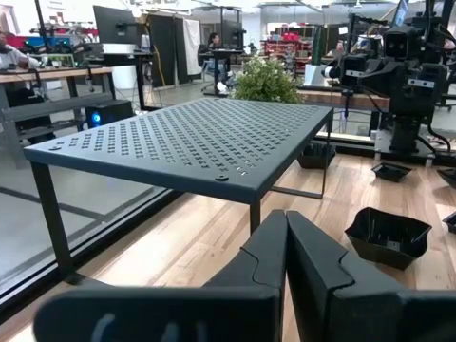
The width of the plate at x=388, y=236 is 9.1 centimetres.
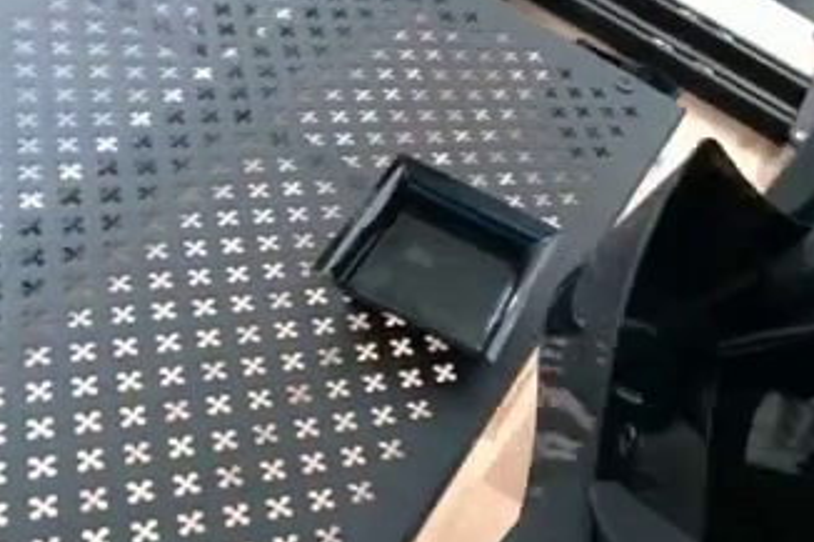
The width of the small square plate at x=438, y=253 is 5.7 centimetres.
